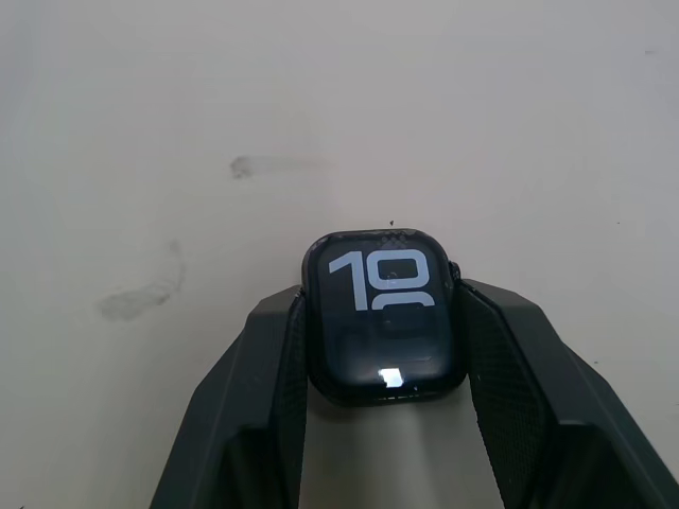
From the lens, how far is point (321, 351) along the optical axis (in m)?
0.090

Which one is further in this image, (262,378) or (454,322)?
(454,322)

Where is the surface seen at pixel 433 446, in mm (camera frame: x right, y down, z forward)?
(22, 46, 101)

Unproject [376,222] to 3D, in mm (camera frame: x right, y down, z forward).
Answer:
(10, -10, 126)

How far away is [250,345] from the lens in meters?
0.070

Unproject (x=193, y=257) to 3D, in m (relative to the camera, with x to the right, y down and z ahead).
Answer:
(-0.042, 0.000, 0.120)

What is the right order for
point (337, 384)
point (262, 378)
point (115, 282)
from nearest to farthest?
point (262, 378), point (337, 384), point (115, 282)

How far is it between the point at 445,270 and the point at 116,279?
8.9cm

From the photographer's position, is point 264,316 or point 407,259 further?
point 407,259

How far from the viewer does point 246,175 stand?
131mm

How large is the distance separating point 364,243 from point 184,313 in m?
0.052

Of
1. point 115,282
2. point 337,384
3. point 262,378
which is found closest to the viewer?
point 262,378

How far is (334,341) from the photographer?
0.297 ft

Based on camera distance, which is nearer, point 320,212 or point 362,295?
point 362,295

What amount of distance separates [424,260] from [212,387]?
0.056 metres

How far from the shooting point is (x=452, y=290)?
98 millimetres

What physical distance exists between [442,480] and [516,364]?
4.7 cm

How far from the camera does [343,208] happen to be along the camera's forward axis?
127 mm

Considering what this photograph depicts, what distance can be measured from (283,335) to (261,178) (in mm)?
71

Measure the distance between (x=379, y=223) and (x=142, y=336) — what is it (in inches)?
2.84

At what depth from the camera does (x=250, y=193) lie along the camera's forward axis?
12.9 cm

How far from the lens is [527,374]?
64 mm

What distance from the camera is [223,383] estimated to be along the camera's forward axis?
0.065m
